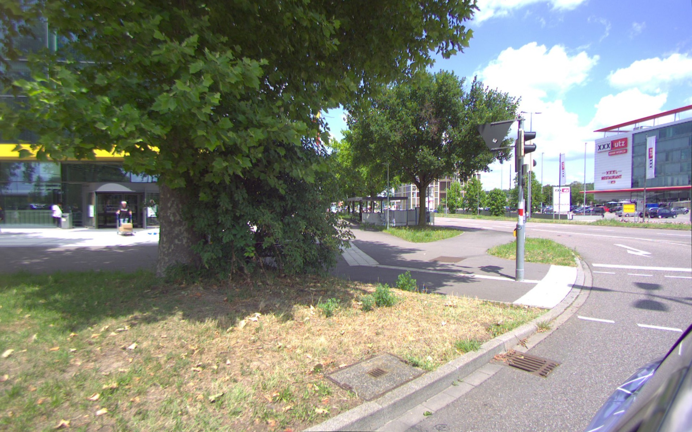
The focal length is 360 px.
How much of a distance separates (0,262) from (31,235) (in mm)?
8957

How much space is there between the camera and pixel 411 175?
2674 centimetres

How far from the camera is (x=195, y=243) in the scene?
19.5ft

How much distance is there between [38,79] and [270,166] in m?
2.84

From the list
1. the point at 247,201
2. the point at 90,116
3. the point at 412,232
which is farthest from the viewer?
the point at 412,232

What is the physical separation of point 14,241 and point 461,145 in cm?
2408

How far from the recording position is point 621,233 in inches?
838

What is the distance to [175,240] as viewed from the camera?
5.77 meters

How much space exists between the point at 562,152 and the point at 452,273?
6440 centimetres

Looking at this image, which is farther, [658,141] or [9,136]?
[658,141]

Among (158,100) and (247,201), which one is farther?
(247,201)

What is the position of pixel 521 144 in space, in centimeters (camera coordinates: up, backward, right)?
(140, -766, 386)

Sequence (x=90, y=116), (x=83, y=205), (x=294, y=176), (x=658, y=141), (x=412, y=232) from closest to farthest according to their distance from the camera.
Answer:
(x=90, y=116), (x=294, y=176), (x=412, y=232), (x=83, y=205), (x=658, y=141)

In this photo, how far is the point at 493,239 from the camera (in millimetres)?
17748

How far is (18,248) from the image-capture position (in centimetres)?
1489

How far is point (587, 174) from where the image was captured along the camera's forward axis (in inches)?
2578

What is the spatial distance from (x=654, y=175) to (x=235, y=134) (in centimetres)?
5790

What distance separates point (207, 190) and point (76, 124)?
1743mm

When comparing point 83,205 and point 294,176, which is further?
point 83,205

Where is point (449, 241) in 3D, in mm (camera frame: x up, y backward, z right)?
(-1384, -17260, 5216)

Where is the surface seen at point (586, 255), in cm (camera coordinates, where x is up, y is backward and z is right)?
(-141, -1216, 832)

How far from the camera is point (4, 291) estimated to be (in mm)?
6148

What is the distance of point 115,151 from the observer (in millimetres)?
3861
